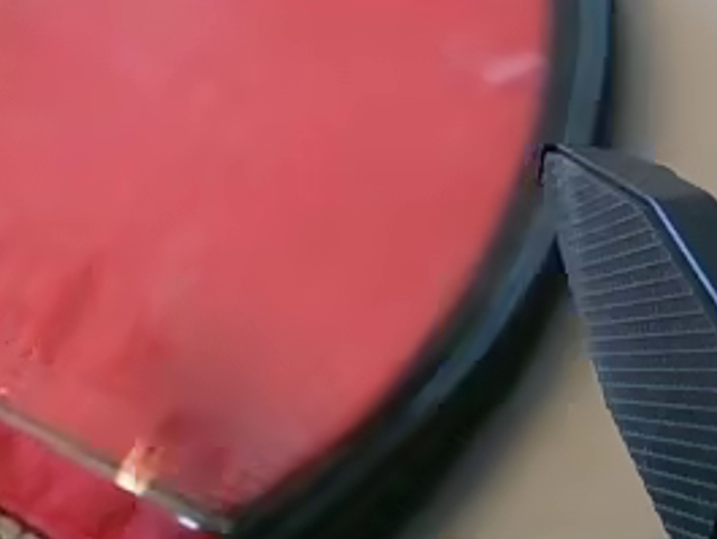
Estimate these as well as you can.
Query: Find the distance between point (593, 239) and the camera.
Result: 12.2 centimeters
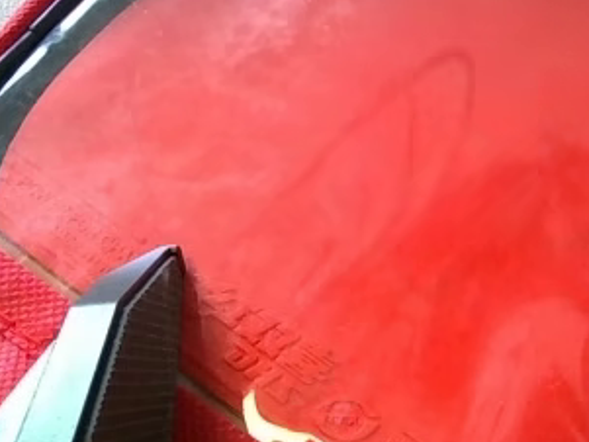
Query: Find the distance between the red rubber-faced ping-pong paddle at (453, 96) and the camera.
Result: 14.4 centimeters
